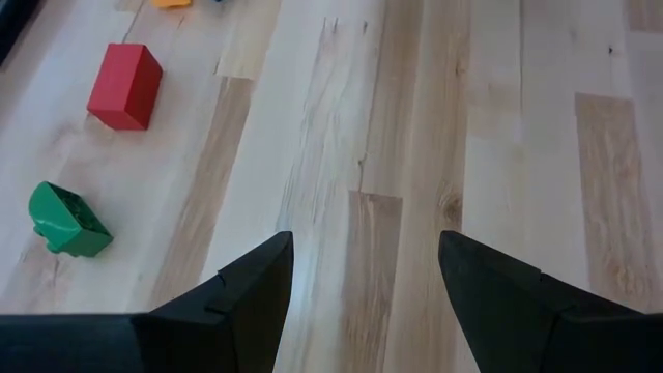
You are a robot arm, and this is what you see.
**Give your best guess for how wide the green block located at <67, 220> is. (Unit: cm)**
The real width of the green block located at <67, 220> is roughly 4 cm.

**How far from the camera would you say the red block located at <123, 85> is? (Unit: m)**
Looking through the camera, the red block located at <123, 85> is about 0.25 m away.

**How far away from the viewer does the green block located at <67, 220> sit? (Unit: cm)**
In camera coordinates, the green block located at <67, 220> has a depth of 21 cm.

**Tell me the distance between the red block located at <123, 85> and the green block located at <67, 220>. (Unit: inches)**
Taking depth into account, the red block located at <123, 85> and the green block located at <67, 220> are 4 in apart.

